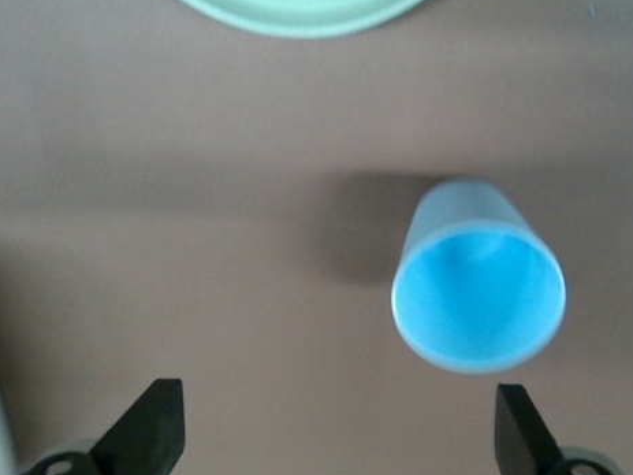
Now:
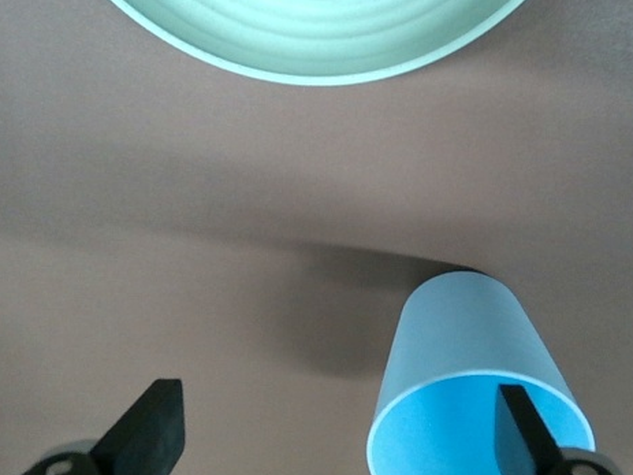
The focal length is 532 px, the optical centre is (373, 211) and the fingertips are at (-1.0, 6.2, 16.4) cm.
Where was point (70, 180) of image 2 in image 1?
[140, 141]
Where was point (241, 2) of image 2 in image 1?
out of view
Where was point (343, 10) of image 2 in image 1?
out of view
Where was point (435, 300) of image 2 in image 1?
[437, 197]
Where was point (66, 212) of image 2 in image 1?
[137, 171]
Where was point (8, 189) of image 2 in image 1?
[93, 156]
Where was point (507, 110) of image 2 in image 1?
[477, 40]
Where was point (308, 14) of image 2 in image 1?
out of view
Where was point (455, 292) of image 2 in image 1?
[453, 190]
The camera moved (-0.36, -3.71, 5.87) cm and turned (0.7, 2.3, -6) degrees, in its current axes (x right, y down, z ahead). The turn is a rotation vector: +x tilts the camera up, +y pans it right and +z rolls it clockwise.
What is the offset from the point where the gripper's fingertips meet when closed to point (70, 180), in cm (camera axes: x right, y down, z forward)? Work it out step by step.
Same point in image 1: (140, 141)
Lens distortion: small
Without the rotation = (140, 141) rotated by (-0.7, -2.3, 6) degrees = (123, 121)
Shift in y = 121 - 180 = -59 px
Pixels from centre = 121 - 211 = -90 px
Depth = (focal length * move down - pixels from centre * move ahead) / shift = (532 * (-3.71) - (-90) * 5.87) / (-59) = (-1973.72 - (-528.3)) / (-59) = -1445.42 / (-59) = 24.5 cm
Right of the camera = (x - centre x) * depth / focal length = (70 - 373) * 24.5 / 532 = -14.0 cm
Down from the camera = (y - centre y) * depth / focal length = (180 - 211) * 24.5 / 532 = -1.4 cm
From the fingertips = (right, down, depth) - fingertips = (-14.0, -1.4, 24.5) - (-1.0, 6.2, 16.4) = (-13.0, -7.6, 8.1) cm
If I closed now, would that point be between the fingertips? no
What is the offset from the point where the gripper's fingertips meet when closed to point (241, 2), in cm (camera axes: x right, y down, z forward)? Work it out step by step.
Same point in image 1: out of view, so can't triangulate
Depth by eye ~ 19.3 cm
Right of the camera = (x - centre x) * depth / focal length = (241 - 373) * 19.3 / 532 = -4.8 cm
Down from the camera = (y - centre y) * depth / focal length = (2 - 211) * 19.3 / 532 = -7.6 cm
From the fingertips = (right, down, depth) - fingertips = (-4.8, -7.6, 19.3) - (-1.0, 6.2, 16.4) = (-3.8, -13.8, 2.9) cm
If I closed now, would that point be between the fingertips? no
